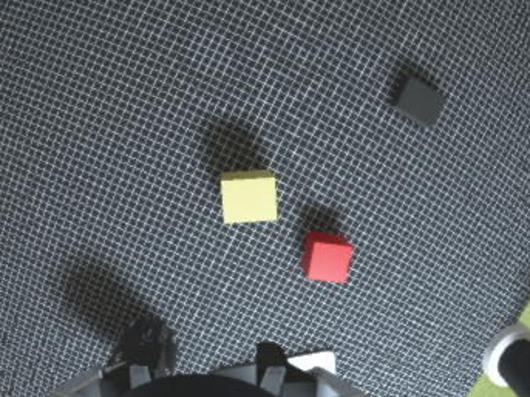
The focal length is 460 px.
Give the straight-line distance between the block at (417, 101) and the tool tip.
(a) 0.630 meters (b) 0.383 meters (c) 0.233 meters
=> (b)
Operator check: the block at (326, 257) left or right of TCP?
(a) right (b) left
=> (a)
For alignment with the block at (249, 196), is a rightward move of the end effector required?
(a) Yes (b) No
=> (a)
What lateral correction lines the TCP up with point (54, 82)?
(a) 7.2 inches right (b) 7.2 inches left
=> (b)
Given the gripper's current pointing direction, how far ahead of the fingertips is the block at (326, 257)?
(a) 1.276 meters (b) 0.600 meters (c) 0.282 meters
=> (c)
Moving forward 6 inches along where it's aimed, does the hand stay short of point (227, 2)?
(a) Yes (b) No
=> (a)
